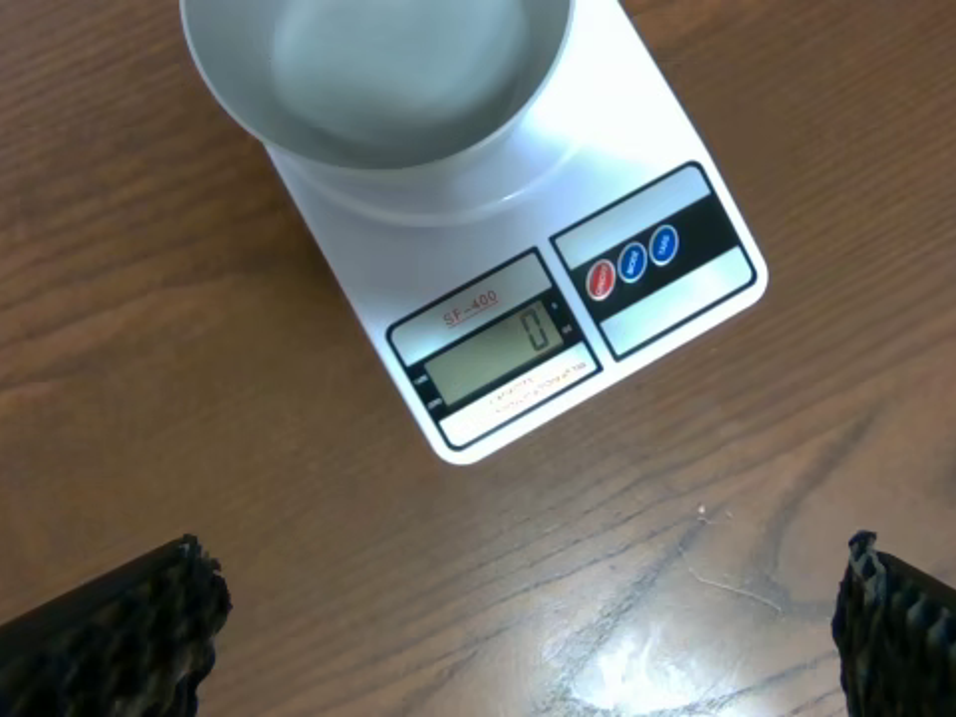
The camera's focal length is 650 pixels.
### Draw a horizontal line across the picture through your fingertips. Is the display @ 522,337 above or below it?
The display @ 522,337 appears above the fingertips in the picture.

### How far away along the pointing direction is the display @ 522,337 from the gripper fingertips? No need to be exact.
I'd say 0.16 m.

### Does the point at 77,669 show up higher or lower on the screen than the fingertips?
The point at 77,669 is lower in the image.

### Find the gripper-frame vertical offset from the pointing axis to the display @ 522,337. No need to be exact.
Move the gripper 0.03 m down.

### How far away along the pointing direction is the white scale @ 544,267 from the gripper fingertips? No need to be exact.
I'd say 0.17 m.

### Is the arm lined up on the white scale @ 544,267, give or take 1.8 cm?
Yes

